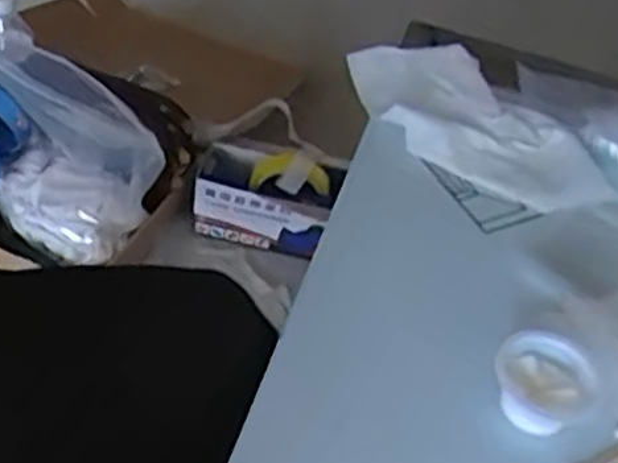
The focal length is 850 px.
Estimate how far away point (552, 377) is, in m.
0.43
